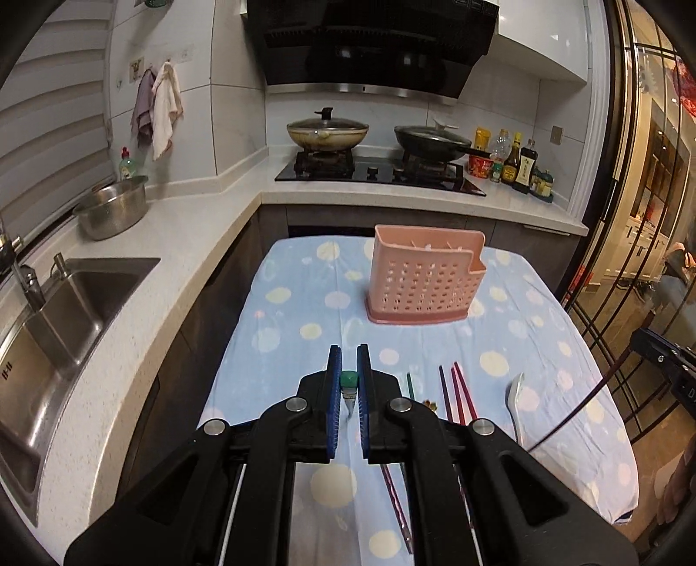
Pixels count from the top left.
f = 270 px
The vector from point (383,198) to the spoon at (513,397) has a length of 64.1 centimetres.
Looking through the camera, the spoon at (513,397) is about 31.5 centimetres away.
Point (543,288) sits 54.5 centimetres from the camera.
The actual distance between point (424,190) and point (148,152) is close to 95.6 centimetres.
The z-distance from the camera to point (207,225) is 56.6 centimetres.
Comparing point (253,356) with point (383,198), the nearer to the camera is point (253,356).
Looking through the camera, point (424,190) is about 83.5 centimetres away.
